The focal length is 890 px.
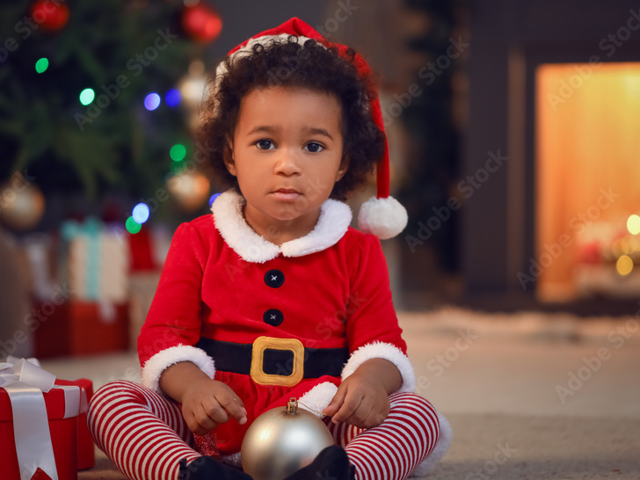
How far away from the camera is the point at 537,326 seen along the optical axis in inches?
117

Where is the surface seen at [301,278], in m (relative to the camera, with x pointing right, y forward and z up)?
(-0.02, 1.22, -0.05)

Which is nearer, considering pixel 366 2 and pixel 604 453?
pixel 604 453

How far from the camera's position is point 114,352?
2547 mm

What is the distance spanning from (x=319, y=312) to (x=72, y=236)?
4.85 ft

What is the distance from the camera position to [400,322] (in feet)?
10.3

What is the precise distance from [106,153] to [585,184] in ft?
6.51

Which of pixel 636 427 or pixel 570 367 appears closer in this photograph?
pixel 636 427

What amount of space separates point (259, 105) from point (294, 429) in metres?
0.43

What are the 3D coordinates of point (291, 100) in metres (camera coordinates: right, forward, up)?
(-0.04, 1.17, 0.18)

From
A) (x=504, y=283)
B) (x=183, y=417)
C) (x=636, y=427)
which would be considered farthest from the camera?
(x=504, y=283)

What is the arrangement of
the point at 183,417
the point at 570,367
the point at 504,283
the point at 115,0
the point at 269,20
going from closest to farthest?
1. the point at 183,417
2. the point at 570,367
3. the point at 115,0
4. the point at 504,283
5. the point at 269,20

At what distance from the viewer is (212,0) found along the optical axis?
429cm

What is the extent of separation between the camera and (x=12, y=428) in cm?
108

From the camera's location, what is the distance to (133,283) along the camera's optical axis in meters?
2.59

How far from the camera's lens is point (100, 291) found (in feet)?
8.33

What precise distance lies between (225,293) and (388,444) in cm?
31

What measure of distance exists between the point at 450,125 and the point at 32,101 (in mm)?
1997

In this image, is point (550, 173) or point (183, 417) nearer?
point (183, 417)

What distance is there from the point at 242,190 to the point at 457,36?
2.83 meters

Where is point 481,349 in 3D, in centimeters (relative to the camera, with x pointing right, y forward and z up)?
(49, 267, -33)

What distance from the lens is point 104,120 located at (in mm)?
2734

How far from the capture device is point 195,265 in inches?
48.6
